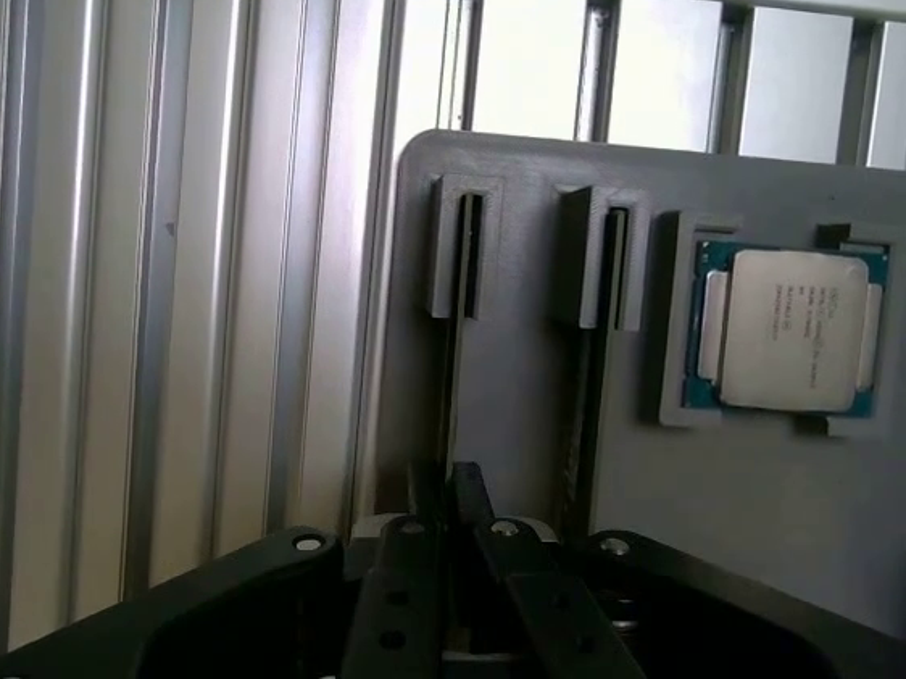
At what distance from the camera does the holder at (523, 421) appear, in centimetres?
17.7 cm
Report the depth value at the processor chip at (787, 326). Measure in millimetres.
164 mm
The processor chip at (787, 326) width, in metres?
0.051 m
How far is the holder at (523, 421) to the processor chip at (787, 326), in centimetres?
7.3 cm
